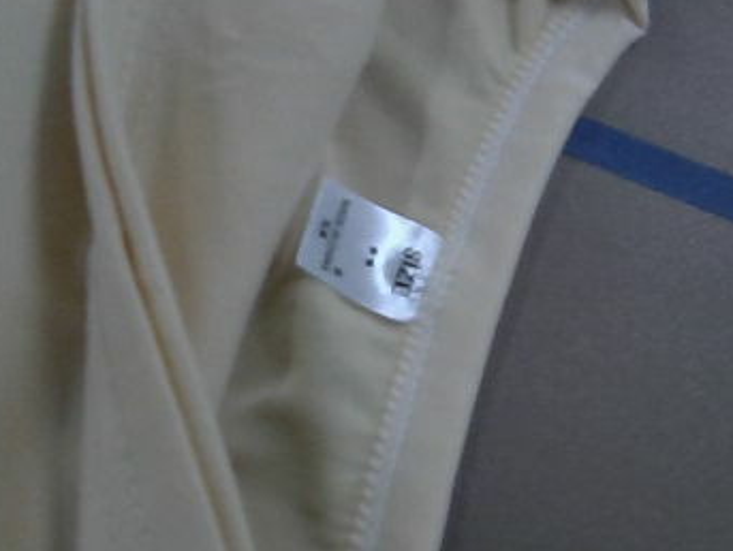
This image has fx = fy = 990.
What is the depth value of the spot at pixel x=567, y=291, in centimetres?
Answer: Maybe 19.3 cm.
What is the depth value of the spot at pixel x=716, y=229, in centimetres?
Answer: Maybe 20.0 cm.
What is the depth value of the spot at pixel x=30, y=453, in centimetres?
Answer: Maybe 16.8 cm.
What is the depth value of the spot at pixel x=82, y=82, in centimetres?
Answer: Maybe 18.8 cm.
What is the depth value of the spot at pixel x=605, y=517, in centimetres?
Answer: Maybe 17.7 cm.
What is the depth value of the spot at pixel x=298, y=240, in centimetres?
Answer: Maybe 18.3 cm.
